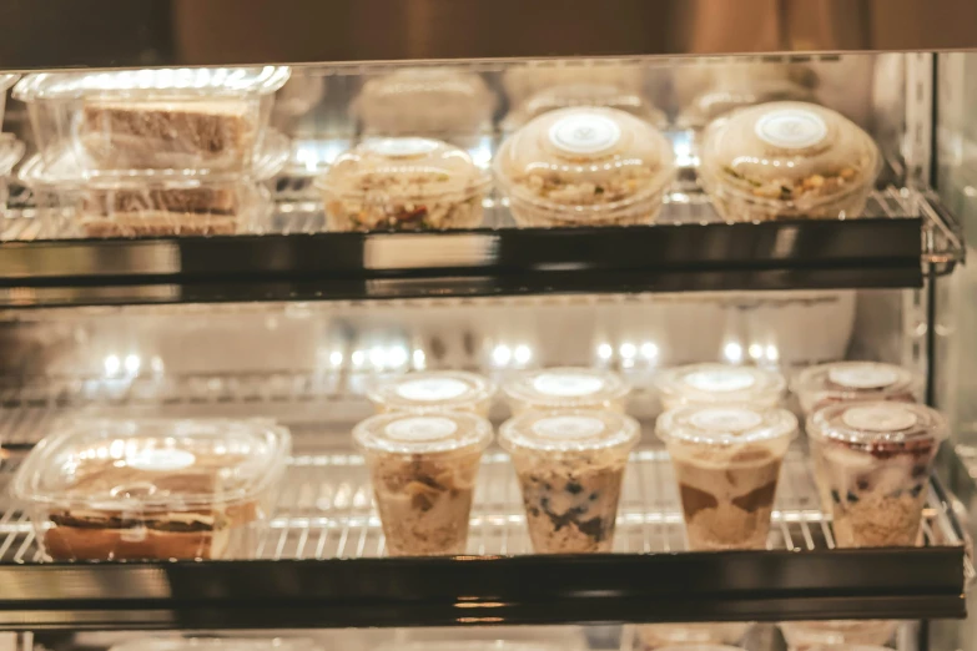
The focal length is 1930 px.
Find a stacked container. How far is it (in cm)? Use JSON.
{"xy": [154, 149], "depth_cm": 130.1}
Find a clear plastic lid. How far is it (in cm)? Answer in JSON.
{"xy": [152, 464], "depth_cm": 138.0}
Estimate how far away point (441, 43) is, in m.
1.141
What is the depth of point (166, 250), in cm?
124.7
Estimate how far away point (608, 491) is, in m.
1.336
